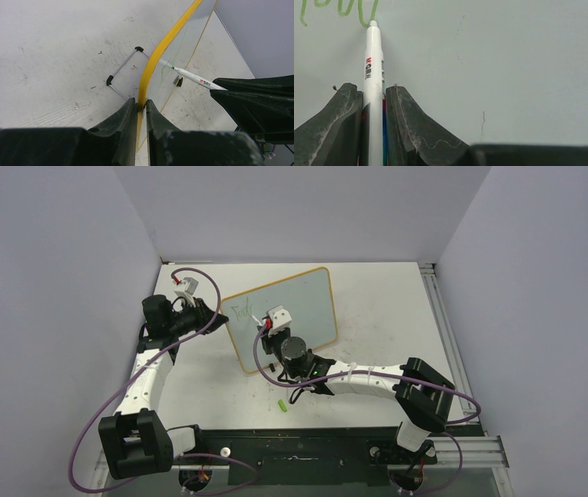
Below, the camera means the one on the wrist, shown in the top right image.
Operator: Range to the white marker seen at x=372, y=67 in mm?
Robot: approximately 151mm
Operator: Work out which of point x=295, y=56 and point x=559, y=161 is closer to the camera.
Robot: point x=559, y=161
Operator: what's the real distance the white marker seen at x=372, y=67 to point x=391, y=21
[mm]
Robot: approximately 51mm
Operator: How far off is point x=439, y=60 from whoever took this picture in mm?
Robot: approximately 205mm
